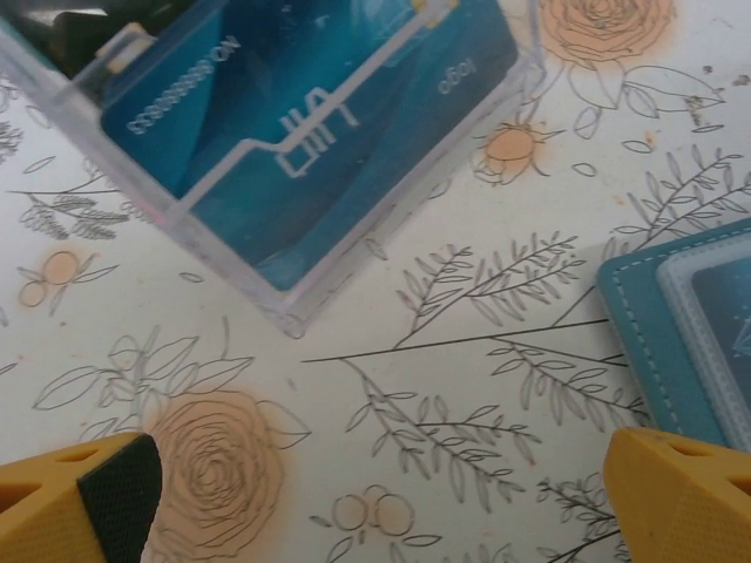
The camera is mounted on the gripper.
forward distance from the fingertips along the approach axis to the card holder at pixel <692, 340> ... 0.021m
gripper advance to level with the teal card at pixel <317, 117> ... 0.039m
the card holder at pixel <692, 340> L/R of the jaws ... Right
